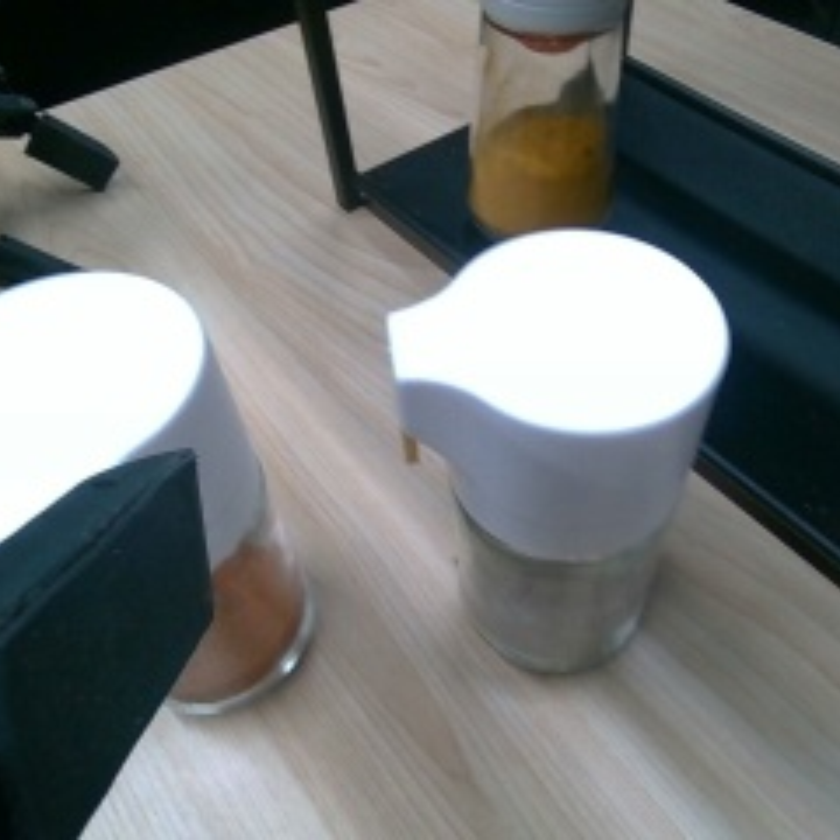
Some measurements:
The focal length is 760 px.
In image terms, the vertical direction the orange-filled jar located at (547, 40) must move to reach the white cap located at (558, 358) is down.
Carrying the orange-filled jar to the white lid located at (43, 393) means a horizontal move to the left in the frame.
Relative to the white lid, the orange-filled jar in camera depth is farther.
Horizontal move in the image needed to bring the white cap located at (558, 358) to the white lid: left.
the on-screen vertical direction for getting the orange-filled jar to the white lid is down
the depth move for the white cap located at (558, 358) to reach the orange-filled jar, relative to the camera, is farther
